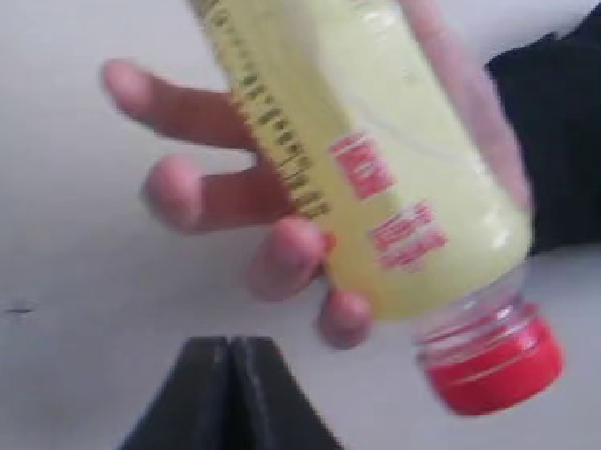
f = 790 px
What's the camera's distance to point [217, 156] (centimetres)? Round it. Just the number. 36
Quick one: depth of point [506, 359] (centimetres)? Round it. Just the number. 18
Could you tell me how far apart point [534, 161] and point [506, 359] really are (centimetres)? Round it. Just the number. 15
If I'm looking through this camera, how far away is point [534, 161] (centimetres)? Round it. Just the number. 32
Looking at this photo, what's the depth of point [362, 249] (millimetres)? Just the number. 175
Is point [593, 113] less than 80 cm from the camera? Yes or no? Yes
